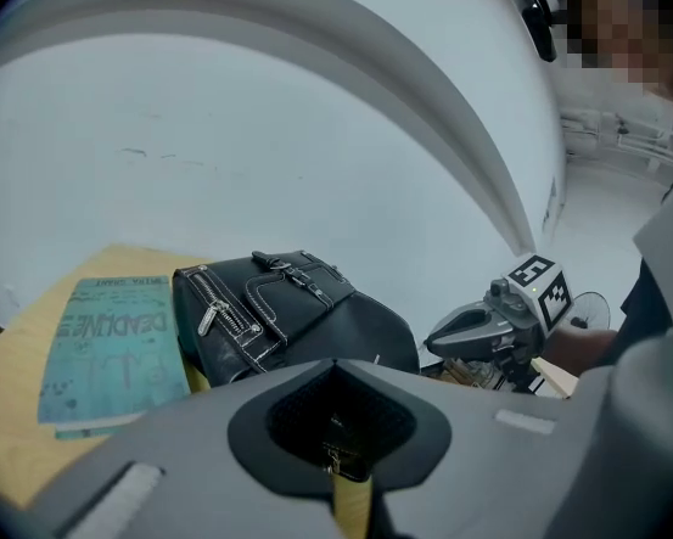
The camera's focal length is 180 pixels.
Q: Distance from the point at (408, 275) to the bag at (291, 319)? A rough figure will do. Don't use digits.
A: sixty-nine centimetres
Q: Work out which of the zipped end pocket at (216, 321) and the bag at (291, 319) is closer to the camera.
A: the zipped end pocket
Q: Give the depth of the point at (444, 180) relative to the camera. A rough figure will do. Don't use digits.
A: sixty-three centimetres
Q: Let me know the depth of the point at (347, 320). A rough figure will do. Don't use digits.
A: twenty-four centimetres
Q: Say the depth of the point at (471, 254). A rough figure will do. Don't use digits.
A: ninety-one centimetres
